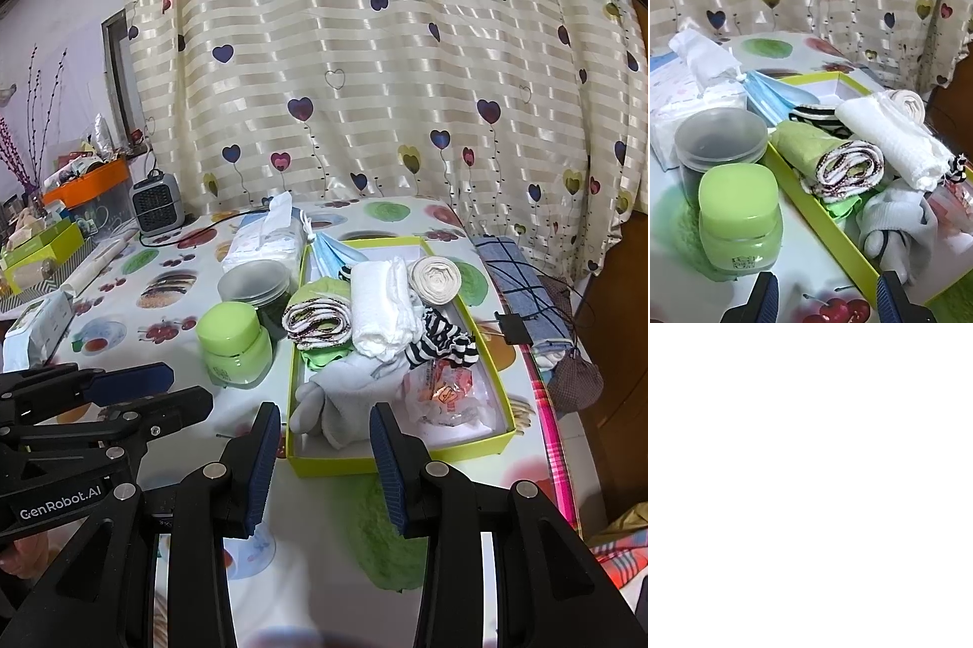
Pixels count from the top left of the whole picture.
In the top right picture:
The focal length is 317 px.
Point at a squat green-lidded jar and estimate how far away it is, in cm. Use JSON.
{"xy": [740, 220], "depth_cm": 16.5}
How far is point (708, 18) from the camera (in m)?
0.577
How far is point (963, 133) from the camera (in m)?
1.035
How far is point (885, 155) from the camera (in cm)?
21.5
